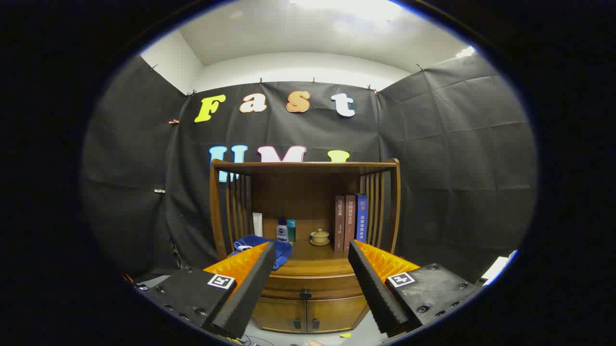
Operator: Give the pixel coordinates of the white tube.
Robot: (257, 224)
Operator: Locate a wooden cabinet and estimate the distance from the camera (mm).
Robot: (308, 288), 378 millimetres
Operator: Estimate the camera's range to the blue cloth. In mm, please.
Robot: 486
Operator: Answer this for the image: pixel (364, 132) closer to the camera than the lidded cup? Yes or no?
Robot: No.
